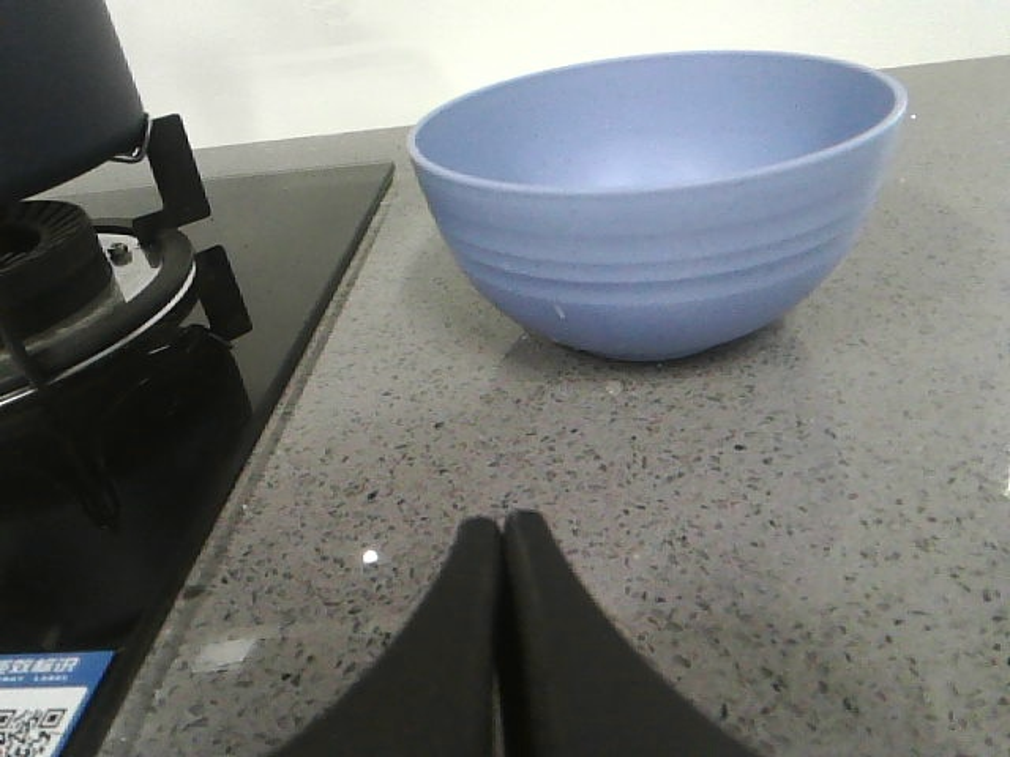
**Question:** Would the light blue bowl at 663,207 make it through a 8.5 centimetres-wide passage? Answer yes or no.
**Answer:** no

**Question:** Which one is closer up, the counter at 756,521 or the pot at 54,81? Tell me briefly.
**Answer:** The nearer one is the counter.

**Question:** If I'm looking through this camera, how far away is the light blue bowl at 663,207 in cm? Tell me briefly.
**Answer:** About 18.2 centimetres from the camera.

